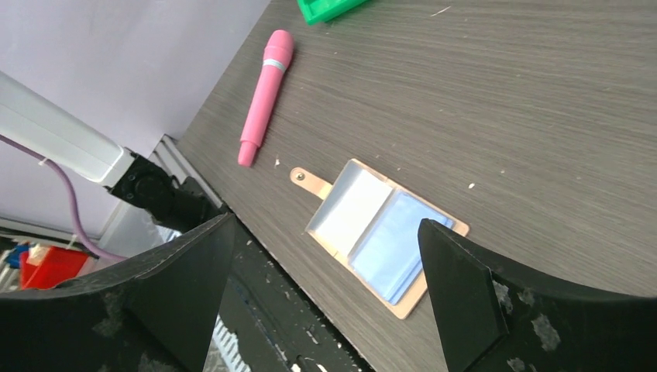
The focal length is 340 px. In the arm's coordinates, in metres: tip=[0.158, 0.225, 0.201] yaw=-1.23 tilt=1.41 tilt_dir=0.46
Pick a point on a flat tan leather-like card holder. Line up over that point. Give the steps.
Flat tan leather-like card holder: pixel (310, 183)
Going straight down, the gripper lands at: (454, 292)
Offset right in the picture ≈ -0.144 m
Offset up in the picture ≈ 0.140 m
Picture right, in the arm's axes = (cos(yaw), sin(yaw)) = (cos(-1.23), sin(-1.23)) = (0.334, -0.942)
Picture up, in the arm's axes = (-sin(yaw), cos(yaw)) = (0.942, 0.334)
Move = offset right × picture right + offset up × picture up = -0.144 × (0.334, -0.942) + 0.140 × (0.942, 0.334) = (0.084, 0.182) m
Goal = tip + move = (0.158, 0.225) + (0.084, 0.182) = (0.242, 0.407) m
Length of the move = √(0.084² + 0.182²) = 0.200 m
Lined up before moving (within 0.02 m)? 0.200 ≥ 0.02, so no
